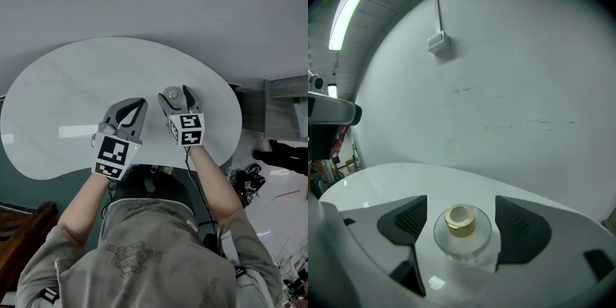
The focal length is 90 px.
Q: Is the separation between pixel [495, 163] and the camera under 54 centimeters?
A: yes
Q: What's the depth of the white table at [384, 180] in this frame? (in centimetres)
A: 42.2
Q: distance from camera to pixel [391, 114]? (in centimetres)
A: 52.3
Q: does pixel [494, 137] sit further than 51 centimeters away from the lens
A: no
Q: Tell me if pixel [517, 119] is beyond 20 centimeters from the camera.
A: yes
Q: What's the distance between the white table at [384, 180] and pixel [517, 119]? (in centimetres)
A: 70.3
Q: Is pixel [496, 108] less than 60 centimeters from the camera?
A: yes
